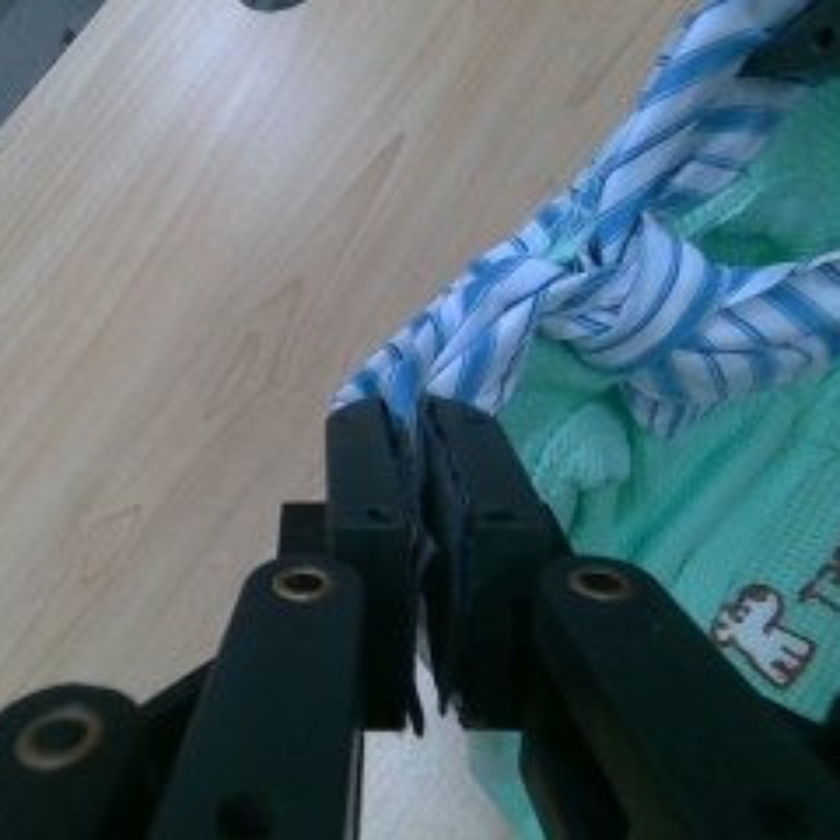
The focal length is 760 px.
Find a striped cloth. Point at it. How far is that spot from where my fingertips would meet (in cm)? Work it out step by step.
Where the fingertips would meet: at (390, 470), depth: about 11.4 cm
Striped cloth: at (705, 330), depth: about 10.4 cm
Forward = object depth - fingertip depth = 10.4 - 11.4 = -1.0 cm
Right of the fingertips: about 4.2 cm
Down from the fingertips: about -2.0 cm
Straight-line distance = sqrt(forward^2 + right^2 + down^2) = sqrt((-1.0)^2 + 4.2^2 + (-2.0)^2) = 4.8 cm
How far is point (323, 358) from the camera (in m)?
0.264
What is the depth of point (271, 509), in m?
0.248
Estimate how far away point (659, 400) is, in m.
0.119
